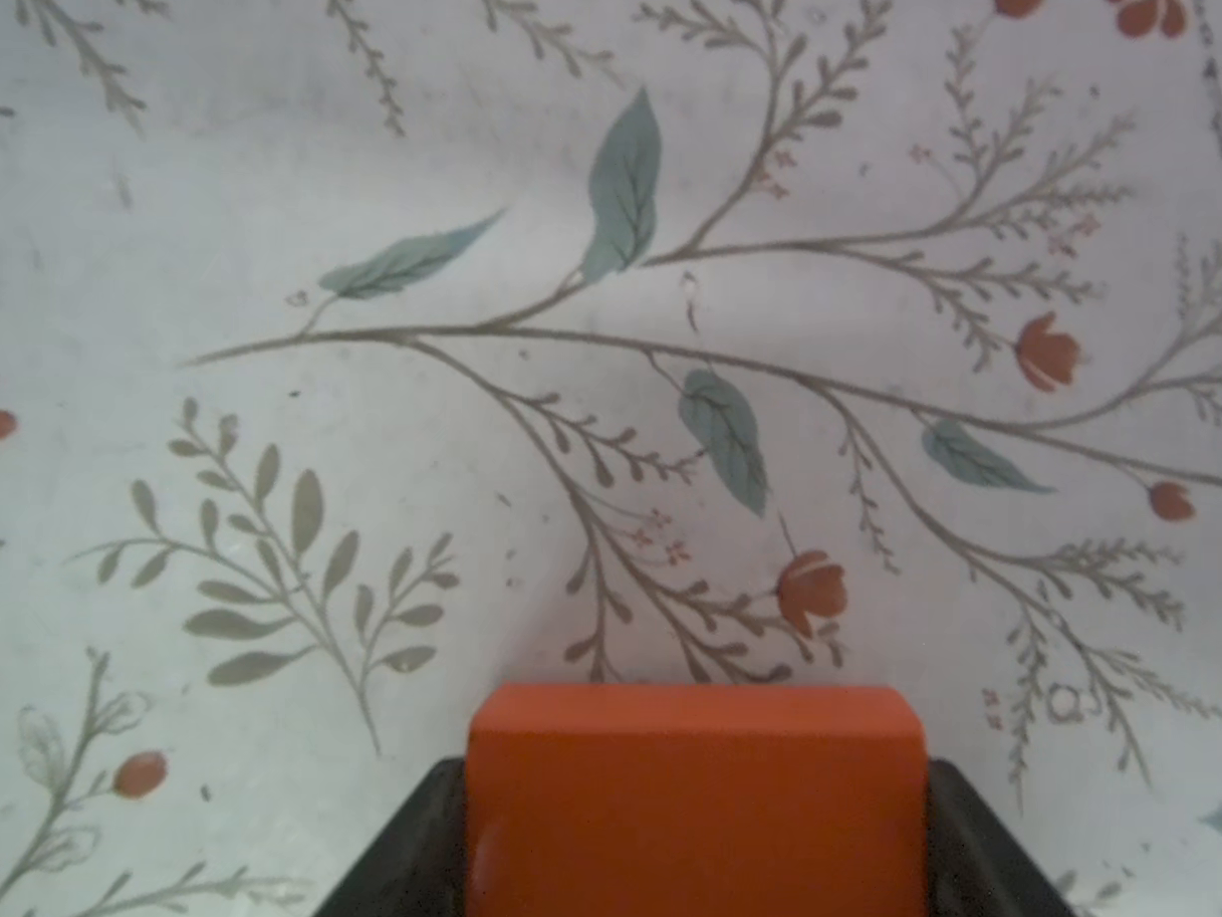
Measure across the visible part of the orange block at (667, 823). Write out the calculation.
Physical size ≈ 5.9 cm
Opposite edges: (467, 821), (925, 826)
Size in the image = √((925 − 467)² + (826 − 821)²) = 458 px
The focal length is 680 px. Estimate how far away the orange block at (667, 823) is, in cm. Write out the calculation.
Depth = focal length × physical size / size in the image = 680 × 5.9 / 458 = 8.8 cm
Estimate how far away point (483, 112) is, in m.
0.105
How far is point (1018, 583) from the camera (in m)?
0.111
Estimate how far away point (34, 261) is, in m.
0.100
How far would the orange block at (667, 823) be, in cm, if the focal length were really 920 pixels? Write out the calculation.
Depth = focal length × physical size / size in the image = 920 × 5.9 / 458 = 11.9 cm
